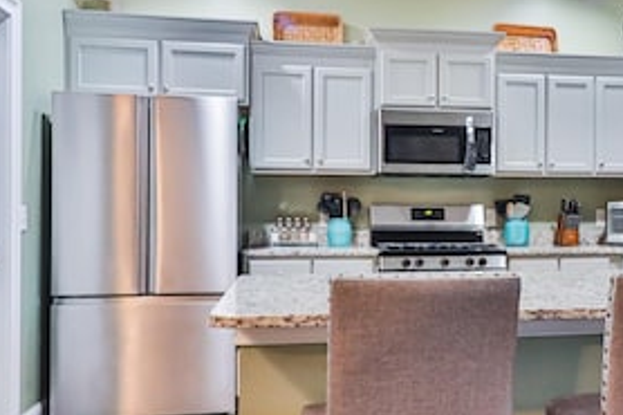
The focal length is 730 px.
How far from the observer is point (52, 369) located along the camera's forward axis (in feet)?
13.0

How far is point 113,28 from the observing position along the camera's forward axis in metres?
4.30

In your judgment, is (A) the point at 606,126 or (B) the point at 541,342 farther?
(A) the point at 606,126

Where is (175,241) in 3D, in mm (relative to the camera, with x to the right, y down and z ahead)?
(-677, 175, 3941)

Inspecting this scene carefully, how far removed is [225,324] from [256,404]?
39cm

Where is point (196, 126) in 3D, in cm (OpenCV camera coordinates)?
(-57, -42, 394)

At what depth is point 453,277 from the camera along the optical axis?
4.71ft

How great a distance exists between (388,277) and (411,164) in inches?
118

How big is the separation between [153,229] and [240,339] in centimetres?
217

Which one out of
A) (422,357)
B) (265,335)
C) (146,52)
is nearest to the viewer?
(422,357)

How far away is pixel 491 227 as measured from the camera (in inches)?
187

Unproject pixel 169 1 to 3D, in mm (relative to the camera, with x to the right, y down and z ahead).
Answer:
(-841, -1266, 4691)

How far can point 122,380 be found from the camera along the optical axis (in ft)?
12.9

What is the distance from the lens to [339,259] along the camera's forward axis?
429cm

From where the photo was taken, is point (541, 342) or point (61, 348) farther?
point (61, 348)

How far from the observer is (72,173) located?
3.93m

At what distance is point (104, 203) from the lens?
394 centimetres

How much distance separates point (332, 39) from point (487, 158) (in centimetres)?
121

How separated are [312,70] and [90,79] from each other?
4.03 ft

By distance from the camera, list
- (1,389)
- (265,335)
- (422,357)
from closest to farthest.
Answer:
(422,357) → (265,335) → (1,389)

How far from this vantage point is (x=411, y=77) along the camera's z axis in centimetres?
440

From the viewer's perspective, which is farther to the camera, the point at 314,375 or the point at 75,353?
the point at 75,353

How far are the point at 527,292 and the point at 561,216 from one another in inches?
121
